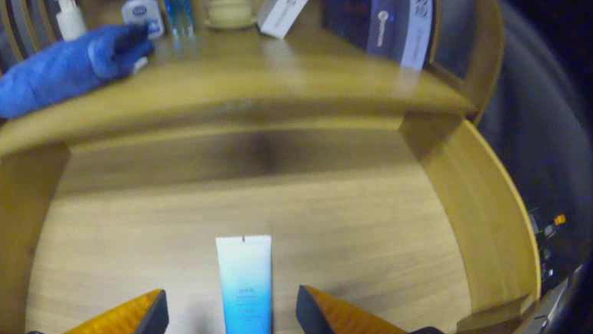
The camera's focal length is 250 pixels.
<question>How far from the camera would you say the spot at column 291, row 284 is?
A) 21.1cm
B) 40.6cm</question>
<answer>A</answer>
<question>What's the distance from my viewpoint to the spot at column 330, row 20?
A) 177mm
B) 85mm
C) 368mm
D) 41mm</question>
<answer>C</answer>
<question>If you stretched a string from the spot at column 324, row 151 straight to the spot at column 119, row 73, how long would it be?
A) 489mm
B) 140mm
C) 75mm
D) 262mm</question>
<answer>D</answer>
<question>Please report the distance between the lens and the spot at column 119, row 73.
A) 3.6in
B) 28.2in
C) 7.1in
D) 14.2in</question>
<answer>C</answer>
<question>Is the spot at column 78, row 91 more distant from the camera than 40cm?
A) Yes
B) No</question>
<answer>B</answer>
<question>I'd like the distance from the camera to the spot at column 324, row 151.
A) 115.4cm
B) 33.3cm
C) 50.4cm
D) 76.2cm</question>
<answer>B</answer>
